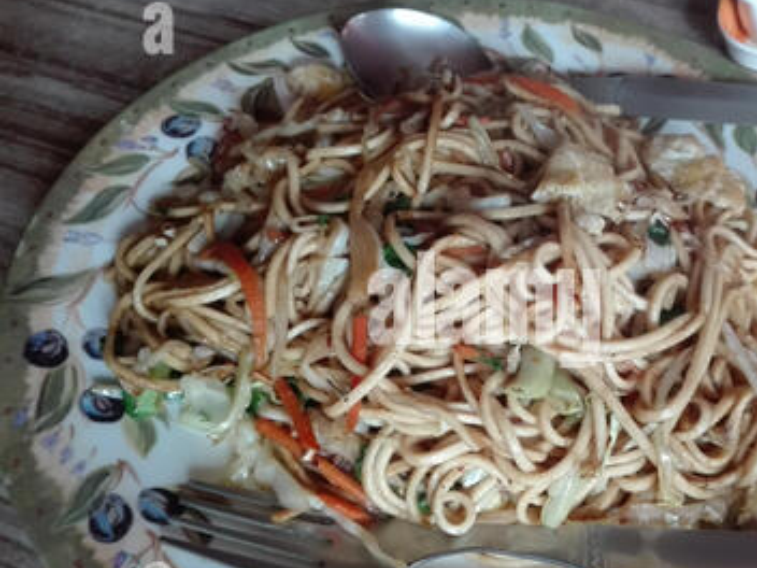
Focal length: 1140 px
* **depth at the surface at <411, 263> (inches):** 14.2
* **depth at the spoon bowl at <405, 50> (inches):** 17.9
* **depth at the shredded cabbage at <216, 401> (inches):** 14.5
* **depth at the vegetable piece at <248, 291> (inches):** 14.6
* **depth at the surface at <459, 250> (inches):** 14.3
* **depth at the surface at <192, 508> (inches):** 13.7
